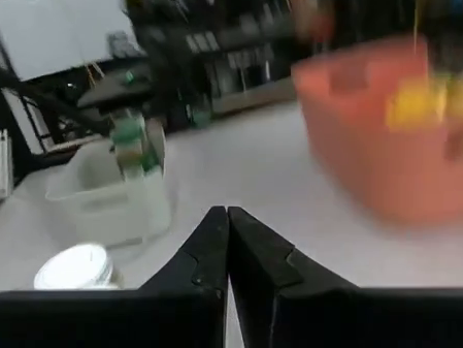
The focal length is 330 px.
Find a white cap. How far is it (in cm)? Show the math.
Location: (78, 270)
Opposite edges: (42, 266), (111, 266)
Apparent size = 111 − 42 = 69 px
Physical size ≈ 4.4 cm
Depth = focal length × physical size ÷ apparent size = 330 × 4.4 ÷ 69 = 21.0 cm
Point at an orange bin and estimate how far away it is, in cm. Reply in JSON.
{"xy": [433, 174], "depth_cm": 28.6}
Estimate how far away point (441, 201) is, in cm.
30.2
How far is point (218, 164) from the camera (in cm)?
55.2
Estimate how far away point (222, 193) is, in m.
0.47
